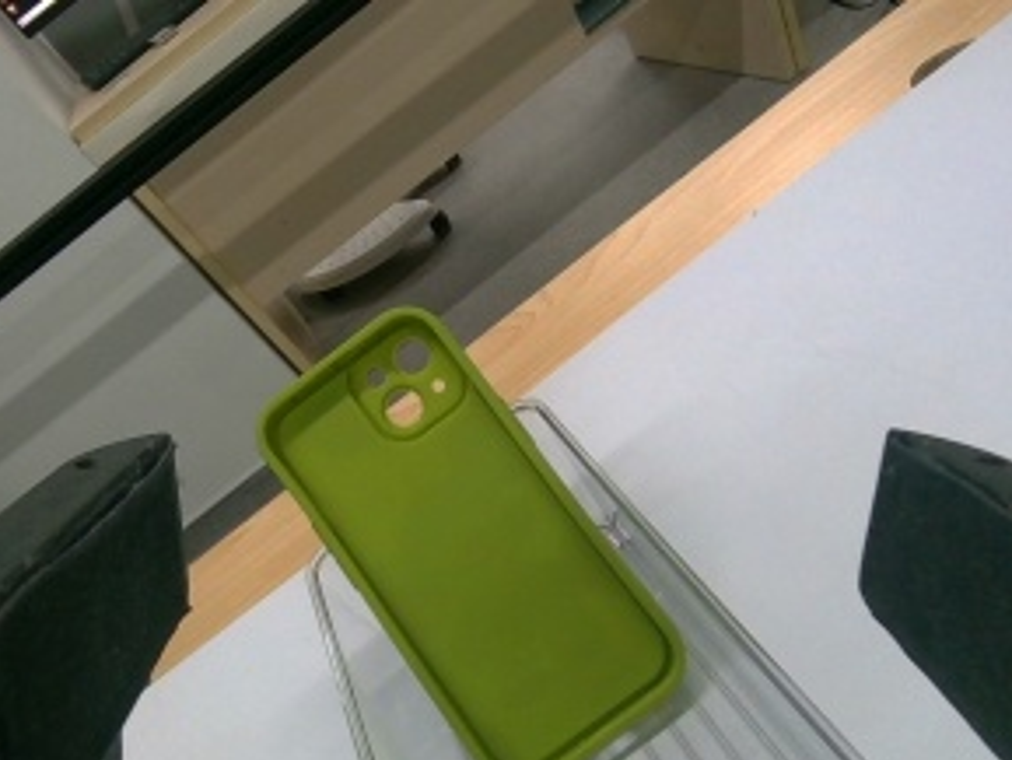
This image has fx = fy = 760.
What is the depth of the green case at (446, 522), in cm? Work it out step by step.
Physical size ≈ 15.4 cm
Endpoints: (326, 362), (610, 740)
Size in the image = √((610 − 326)² + (740 − 362)²) = 473 px
Depth = focal length × physical size / size in the image = 760 × 15.4 / 473 = 24.7 cm
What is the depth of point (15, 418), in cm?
130.9
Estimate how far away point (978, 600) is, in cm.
6.5
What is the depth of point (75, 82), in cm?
161.2
